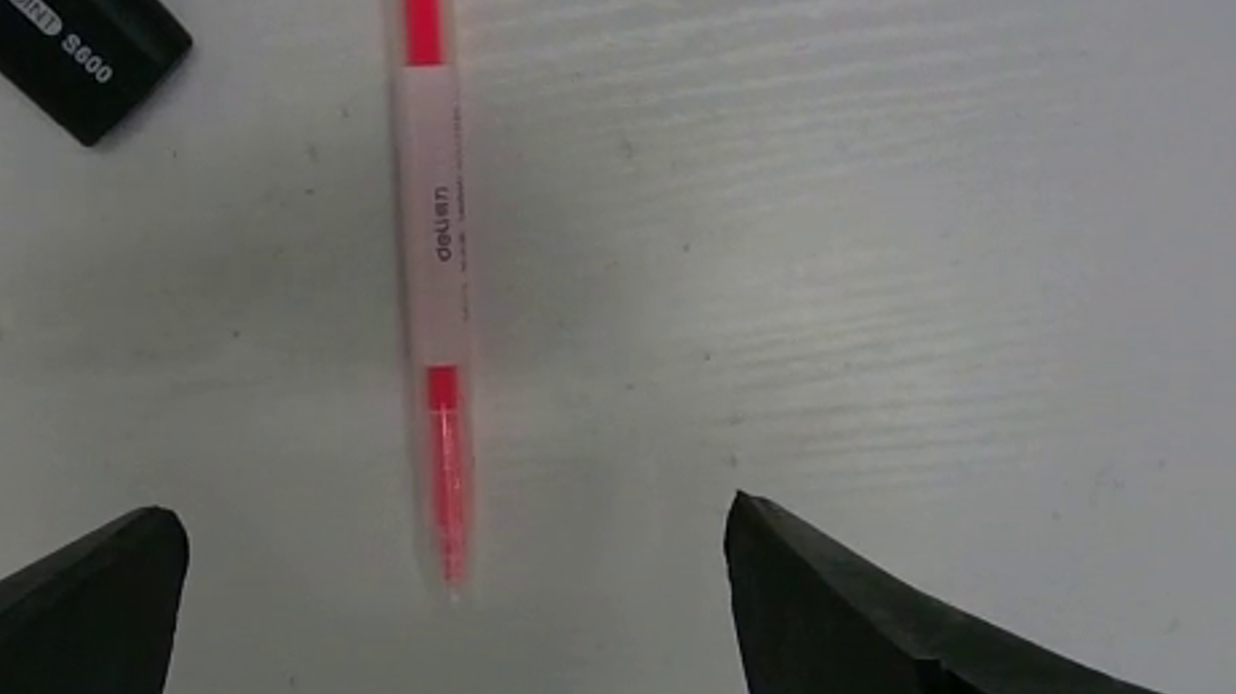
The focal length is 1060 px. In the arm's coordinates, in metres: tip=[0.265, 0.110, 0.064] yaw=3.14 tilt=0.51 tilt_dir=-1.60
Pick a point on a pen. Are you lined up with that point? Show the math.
Pen: at (428, 94)
Going straight down, the gripper lands at: (458, 414)
Error right in the image ≈ -0.003 m
Error up in the image ≈ 0.055 m
Image right, in the arm's axes = (cos(yaw), sin(yaw)) = (cos(3.14), sin(3.14)) = (-1.000, 0.002)
Image up, in the arm's axes = (-sin(yaw), cos(yaw)) = (-0.002, -1.000)
Move = error right × image right + error up × image up = -0.003 × (-1.000, 0.002) + 0.055 × (-0.002, -1.000) = (0.003, -0.055) m
Goal = tip + move = (0.265, 0.110) + (0.003, -0.055) = (0.268, 0.055) m
Distance to move = √(0.003² + (-0.055)²) = 0.055 m
Lined up (within 0.02 m)? 0.055 ≥ 0.02, so no
